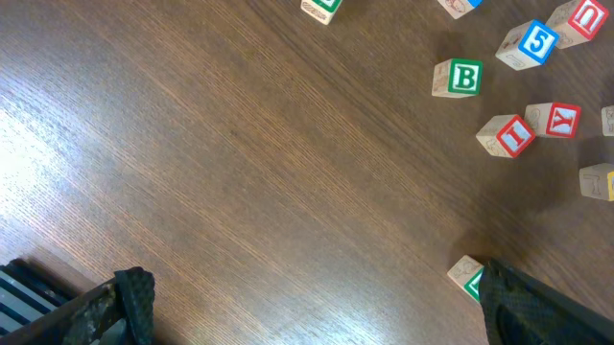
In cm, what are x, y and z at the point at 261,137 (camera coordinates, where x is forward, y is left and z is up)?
(30.2, 4.5, 3.5)

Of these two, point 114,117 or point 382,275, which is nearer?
point 114,117

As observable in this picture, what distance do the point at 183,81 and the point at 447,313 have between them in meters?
0.367

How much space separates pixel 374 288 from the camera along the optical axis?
13.08 inches

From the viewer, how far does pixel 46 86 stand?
281 millimetres

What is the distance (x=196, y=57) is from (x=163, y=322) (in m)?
0.267

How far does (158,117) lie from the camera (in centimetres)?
29.2

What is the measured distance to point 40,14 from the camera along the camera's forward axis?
0.274 meters

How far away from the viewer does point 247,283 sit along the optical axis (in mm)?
320

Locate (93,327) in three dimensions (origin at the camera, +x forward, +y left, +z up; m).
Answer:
(0.067, 0.047, -0.034)

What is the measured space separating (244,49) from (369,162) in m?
0.162

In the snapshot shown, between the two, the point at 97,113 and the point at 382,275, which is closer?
the point at 97,113

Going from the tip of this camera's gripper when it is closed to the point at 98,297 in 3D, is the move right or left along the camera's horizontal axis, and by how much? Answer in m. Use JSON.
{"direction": "left", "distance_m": 0.048}

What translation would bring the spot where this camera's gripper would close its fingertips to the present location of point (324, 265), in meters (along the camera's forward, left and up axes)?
(0.229, -0.019, -0.062)

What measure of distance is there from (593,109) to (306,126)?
0.996ft

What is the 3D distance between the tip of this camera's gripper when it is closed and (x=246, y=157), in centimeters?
22.1

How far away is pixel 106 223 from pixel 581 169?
49.6 centimetres

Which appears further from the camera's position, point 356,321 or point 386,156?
point 356,321

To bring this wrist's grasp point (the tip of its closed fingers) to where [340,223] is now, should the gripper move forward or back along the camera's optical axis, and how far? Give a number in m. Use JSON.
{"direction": "forward", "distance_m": 0.224}

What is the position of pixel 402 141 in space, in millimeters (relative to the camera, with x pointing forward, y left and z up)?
(313, -95, 32)

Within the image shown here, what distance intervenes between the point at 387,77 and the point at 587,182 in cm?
24.4

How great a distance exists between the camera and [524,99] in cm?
31.7

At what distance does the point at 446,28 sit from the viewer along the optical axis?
302 mm

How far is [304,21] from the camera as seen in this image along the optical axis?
29.1 cm

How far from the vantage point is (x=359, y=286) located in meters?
0.330
